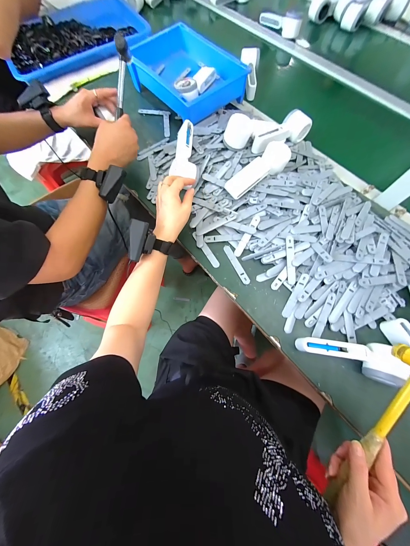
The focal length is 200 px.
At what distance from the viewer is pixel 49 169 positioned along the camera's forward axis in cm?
101.4

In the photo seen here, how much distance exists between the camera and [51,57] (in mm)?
628

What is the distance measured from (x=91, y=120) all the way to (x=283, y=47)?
2.538ft

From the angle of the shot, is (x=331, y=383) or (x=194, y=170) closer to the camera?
(x=331, y=383)

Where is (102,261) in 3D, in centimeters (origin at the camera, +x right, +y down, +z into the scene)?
(-29.2, -3.6, 56.0)

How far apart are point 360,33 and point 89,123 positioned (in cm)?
111.8

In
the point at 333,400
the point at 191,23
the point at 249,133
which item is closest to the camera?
the point at 333,400

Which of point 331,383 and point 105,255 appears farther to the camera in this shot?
point 105,255

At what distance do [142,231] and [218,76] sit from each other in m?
0.589

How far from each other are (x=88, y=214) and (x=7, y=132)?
1.410ft

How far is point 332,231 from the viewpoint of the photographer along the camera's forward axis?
0.402 metres

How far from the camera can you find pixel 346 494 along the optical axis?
26.6 centimetres

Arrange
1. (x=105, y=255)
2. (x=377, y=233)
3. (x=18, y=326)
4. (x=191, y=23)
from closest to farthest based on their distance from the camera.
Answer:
(x=377, y=233)
(x=105, y=255)
(x=191, y=23)
(x=18, y=326)

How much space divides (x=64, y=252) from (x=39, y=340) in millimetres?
1041

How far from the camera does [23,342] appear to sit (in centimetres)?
108.8

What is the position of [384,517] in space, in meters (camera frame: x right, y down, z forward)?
(0.217, 0.296, 0.246)

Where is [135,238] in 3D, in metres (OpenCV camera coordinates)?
(-0.117, -0.059, 0.330)

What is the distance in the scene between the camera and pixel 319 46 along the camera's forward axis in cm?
81.9

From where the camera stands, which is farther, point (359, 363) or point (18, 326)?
point (18, 326)

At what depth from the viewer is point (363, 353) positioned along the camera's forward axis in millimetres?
322

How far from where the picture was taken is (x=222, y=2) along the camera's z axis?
2.603 ft

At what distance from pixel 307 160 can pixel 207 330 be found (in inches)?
20.53

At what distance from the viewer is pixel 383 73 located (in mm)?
874
